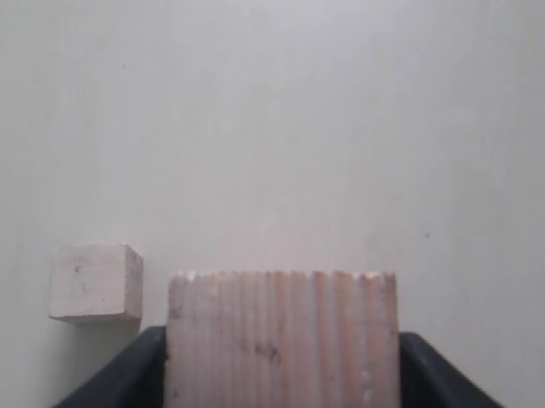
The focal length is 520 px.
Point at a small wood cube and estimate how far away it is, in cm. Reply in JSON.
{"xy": [97, 278], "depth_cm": 28.2}
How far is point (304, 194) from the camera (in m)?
0.336
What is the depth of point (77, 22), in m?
0.371
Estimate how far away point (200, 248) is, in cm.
32.6
